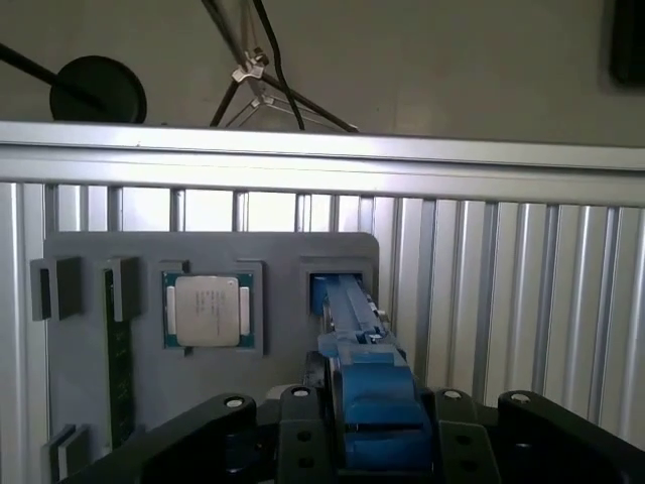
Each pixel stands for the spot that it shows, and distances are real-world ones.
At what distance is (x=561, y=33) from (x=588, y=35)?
7.2 cm

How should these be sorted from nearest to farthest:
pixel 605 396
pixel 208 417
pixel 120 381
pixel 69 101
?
pixel 208 417
pixel 120 381
pixel 605 396
pixel 69 101

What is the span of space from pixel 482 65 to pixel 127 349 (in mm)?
1128

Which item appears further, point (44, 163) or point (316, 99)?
point (316, 99)

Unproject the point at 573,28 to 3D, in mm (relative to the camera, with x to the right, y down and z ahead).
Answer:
(678, -588, 1060)

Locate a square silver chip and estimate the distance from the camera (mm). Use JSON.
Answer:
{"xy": [209, 312], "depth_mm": 232}

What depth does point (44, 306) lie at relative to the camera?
0.751ft

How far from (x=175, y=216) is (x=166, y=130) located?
0.176 ft

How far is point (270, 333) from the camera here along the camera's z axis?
240mm

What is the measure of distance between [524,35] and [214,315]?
1191mm

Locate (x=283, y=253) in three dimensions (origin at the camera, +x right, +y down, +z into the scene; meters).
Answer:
(-0.023, 0.004, 0.241)

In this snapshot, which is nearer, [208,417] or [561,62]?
[208,417]

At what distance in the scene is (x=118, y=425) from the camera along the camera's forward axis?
0.767 ft

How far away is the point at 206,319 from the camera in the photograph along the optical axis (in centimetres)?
23.3

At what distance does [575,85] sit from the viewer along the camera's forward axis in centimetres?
106.6

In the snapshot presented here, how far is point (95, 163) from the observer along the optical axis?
0.247 metres

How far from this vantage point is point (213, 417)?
0.097 meters

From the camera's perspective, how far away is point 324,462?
0.078 m
